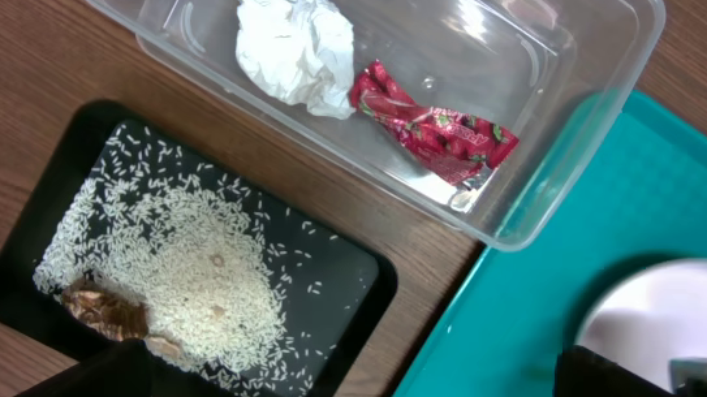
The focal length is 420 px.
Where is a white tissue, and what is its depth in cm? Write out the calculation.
Location: (294, 44)
Edges: (236, 48), (352, 48)
Apparent size = 352 - 236 = 116 px
Actual size ≈ 8.4 cm
Depth = focal length · actual size / apparent size = 420 · 8.4 / 116 = 30.4 cm
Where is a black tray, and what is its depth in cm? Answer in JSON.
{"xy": [337, 316], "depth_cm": 36.6}
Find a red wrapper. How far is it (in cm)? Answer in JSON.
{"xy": [456, 142], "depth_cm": 30.8}
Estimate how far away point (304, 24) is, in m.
0.31
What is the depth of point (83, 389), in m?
0.07
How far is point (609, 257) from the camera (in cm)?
37.5
